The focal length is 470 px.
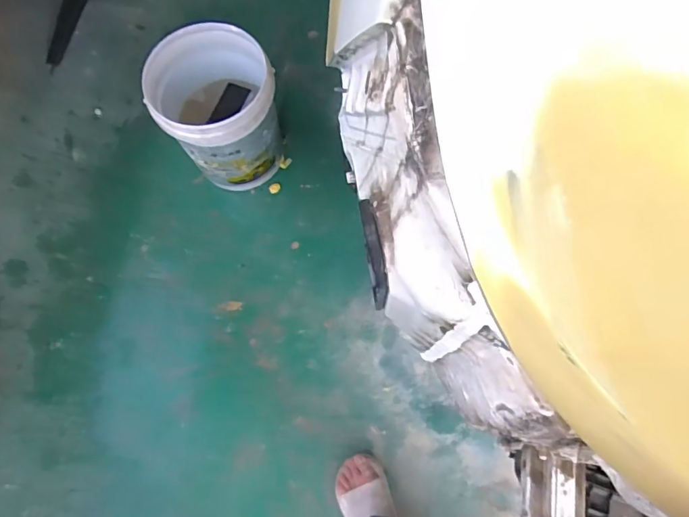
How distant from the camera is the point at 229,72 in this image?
1243mm

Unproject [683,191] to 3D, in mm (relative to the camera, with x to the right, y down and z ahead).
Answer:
(140, -28, 193)

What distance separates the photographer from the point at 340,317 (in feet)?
3.965

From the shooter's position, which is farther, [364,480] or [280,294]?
[280,294]

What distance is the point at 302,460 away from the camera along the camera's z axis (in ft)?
3.681

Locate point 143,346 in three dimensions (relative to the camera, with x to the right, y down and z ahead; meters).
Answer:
(-0.547, 0.238, 1.265)

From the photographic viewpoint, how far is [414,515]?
3.469 feet

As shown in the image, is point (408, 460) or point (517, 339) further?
point (408, 460)

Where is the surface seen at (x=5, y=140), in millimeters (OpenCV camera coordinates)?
(-1065, -371, 1461)

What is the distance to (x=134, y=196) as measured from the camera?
4.455 feet

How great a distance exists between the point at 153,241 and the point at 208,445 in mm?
583

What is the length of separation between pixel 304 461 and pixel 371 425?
182 mm

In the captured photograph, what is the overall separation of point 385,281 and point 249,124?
2.346ft

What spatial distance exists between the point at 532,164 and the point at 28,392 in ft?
4.529

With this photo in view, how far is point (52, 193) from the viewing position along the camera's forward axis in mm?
1338

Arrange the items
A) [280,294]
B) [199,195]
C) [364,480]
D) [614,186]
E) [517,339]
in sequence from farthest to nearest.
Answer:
[199,195] > [280,294] > [364,480] > [517,339] > [614,186]

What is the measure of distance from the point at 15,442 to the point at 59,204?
64.6cm

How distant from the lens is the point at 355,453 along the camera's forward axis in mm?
1084

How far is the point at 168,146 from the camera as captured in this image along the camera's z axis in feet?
4.412

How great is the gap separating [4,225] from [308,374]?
3.517 ft

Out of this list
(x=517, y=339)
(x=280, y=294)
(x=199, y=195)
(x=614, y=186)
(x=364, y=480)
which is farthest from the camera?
(x=199, y=195)

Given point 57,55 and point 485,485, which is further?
point 57,55

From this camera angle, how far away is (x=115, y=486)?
1.103 metres
